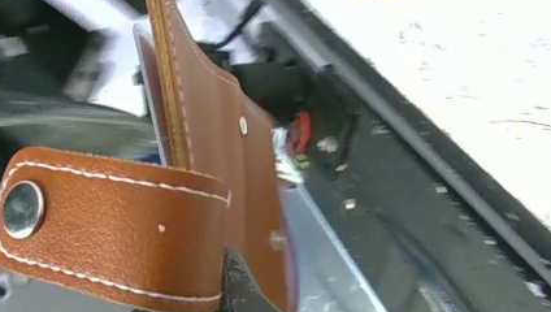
Can you tell how much farther the camera is from the point at (309, 165) than from the point at (66, 250), in inches? Answer in JSON.
=> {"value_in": 18.0}
Camera-to-point at (542, 177) range, in inches? Answer in JSON.
=> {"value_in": 12.4}
Which sits closer to the camera, the point at (299, 198) or the point at (452, 295), in this frame? Answer in JSON.
=> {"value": "point at (452, 295)"}
